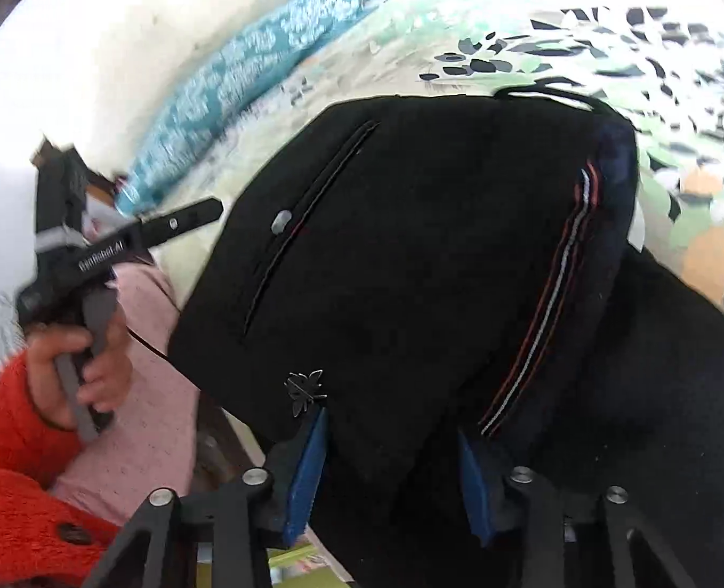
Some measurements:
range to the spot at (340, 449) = 0.110 m
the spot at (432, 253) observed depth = 0.121 m
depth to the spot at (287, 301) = 0.149 m
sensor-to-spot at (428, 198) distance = 0.130 m
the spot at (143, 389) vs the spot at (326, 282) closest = the spot at (326, 282)
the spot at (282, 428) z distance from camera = 0.125 m
